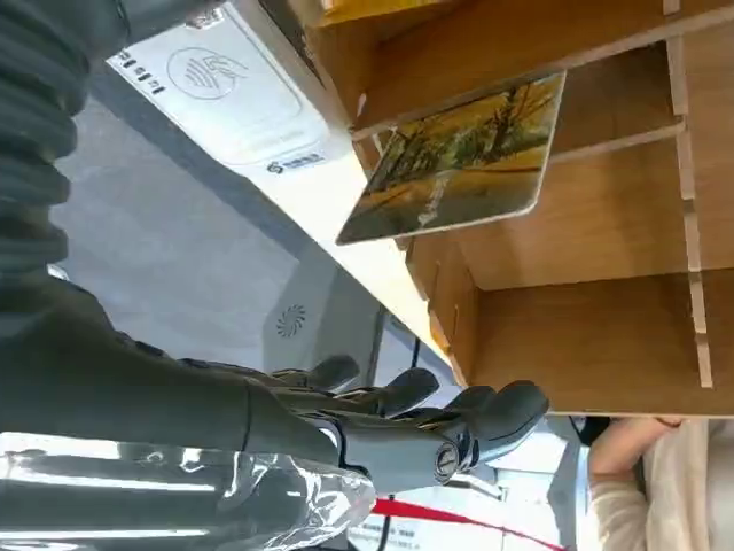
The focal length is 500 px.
What's the camera's distance to the card at [460, 161]?
(A) 2 cm (B) 3 cm (C) 7 cm (D) 13 cm
=> (D) 13 cm
What's the camera's distance to pixel [578, 530]?
(A) 309 cm (B) 553 cm
=> (A) 309 cm
What's the camera's distance to pixel [286, 70]?
(A) 47 cm (B) 22 cm
=> (B) 22 cm
What's the camera's distance to pixel [384, 129]?
(A) 32 cm (B) 17 cm
=> (B) 17 cm
What's the camera's distance to pixel [443, 286]?
(A) 22 cm (B) 35 cm
=> (A) 22 cm
